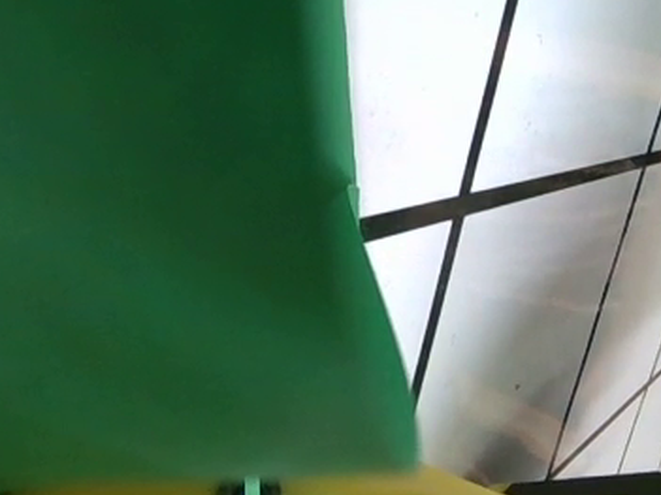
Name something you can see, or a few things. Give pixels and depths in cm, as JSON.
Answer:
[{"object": "green paper", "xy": [16, 100], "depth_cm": 5.5}]

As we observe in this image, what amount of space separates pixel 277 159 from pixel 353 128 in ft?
0.06

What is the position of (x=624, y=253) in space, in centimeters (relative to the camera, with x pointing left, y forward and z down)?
(-8.1, 21.9, 0.1)

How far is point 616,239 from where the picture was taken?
0.21 m

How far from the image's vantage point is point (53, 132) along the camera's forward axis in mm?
58

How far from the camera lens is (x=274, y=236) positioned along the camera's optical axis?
79 millimetres

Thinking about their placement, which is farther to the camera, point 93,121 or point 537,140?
point 537,140

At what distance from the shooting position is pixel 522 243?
0.506 ft

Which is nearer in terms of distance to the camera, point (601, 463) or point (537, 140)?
point (537, 140)

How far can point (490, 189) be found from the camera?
133 mm

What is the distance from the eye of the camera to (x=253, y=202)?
0.08m

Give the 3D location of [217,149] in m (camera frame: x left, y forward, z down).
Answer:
(0.011, 0.071, -0.009)

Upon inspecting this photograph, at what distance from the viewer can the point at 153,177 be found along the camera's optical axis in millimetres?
67

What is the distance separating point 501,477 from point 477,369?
5.4 cm

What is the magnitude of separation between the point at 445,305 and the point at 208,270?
0.07 meters

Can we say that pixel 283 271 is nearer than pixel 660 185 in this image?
Yes

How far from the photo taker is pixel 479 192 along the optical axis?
13.0cm

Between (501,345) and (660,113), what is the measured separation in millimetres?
80
